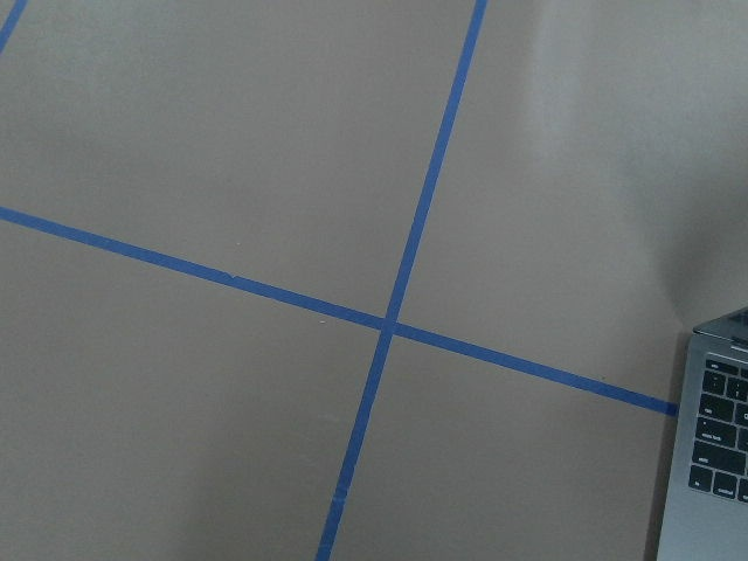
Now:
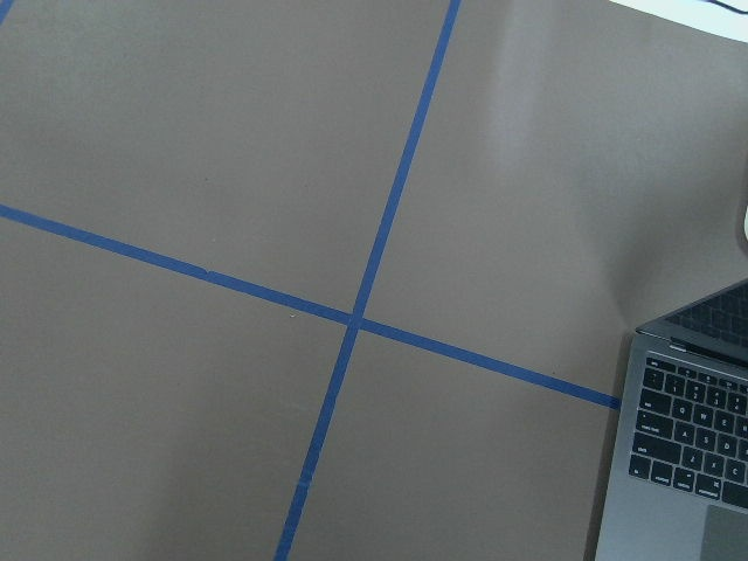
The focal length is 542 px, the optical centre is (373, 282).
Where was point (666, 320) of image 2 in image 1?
[728, 319]
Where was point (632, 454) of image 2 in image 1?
[692, 464]
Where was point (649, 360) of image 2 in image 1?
[708, 362]
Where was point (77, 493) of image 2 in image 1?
[105, 511]
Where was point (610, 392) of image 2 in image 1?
[667, 397]
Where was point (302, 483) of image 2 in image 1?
[337, 498]
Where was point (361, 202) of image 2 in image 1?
[392, 199]
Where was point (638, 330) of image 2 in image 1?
[696, 330]
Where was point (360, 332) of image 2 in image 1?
[394, 338]
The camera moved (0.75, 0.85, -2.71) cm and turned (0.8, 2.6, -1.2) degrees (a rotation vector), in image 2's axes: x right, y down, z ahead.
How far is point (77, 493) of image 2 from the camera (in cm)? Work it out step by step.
Same point in image 1: (105, 511)
Lens distortion: small
With the camera's turn undone = (105, 511) rotated by (-0.8, -2.6, 1.2) degrees = (67, 520)
Parallax in y = 520 − 493 = 27 px
Pixels from centre = 520 − 282 = 238 px
Depth = (focal length × move down − pixels from centre × move ahead) / parallax = (542 × 0.85 − 238 × (-2.71)) / 27 = (460.7 − (-644.98)) / 27 = 1105.68 / 27 = 41.0 cm
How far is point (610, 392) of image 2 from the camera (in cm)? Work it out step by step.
Same point in image 1: (667, 397)
Lens distortion: small
With the camera's turn undone = (667, 397) rotated by (-0.8, -2.6, 1.2) degrees = (634, 408)
Parallax in x = 634 − 610 = 24 px
Pixels from centre = 634 − 373 = 261 px
Depth = (focal length × move right − pixels from centre × move ahead) / parallax = (542 × 0.75 − 261 × (-2.71)) / 24 = (406.5 − (-707.31)) / 24 = 1113.81 / 24 = 46.4 cm
